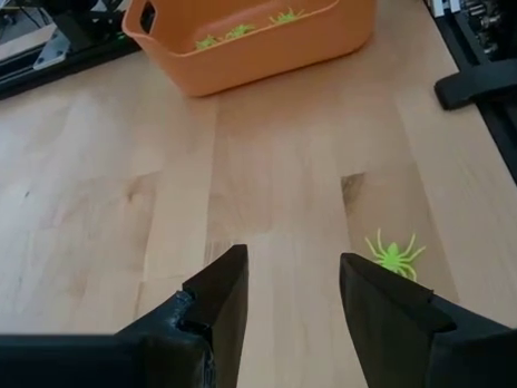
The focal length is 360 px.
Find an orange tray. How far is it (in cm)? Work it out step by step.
Pixel: (246, 40)
Opposite edges: (142, 48), (359, 48)
Size in pixels = 359 - 142 = 217 px
True size ≈ 17.6 cm
Distance = focal length * true size / size in pixels = 360 * 17.6 / 217 = 29.2 cm
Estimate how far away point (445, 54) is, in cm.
26.6
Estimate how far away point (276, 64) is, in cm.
30.1
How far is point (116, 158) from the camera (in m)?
0.331
